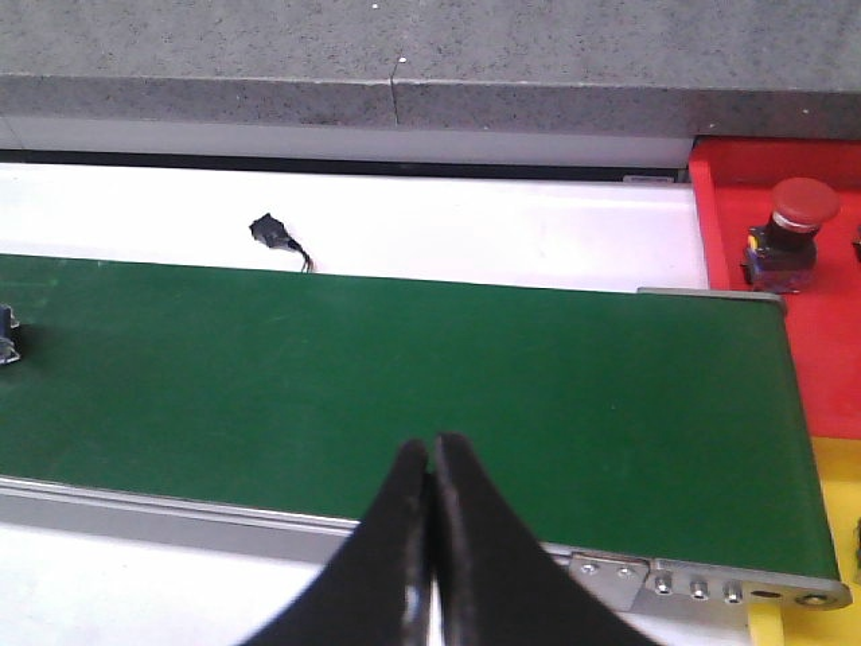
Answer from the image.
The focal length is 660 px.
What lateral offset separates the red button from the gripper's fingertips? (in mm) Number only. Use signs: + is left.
-222

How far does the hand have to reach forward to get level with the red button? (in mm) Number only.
283

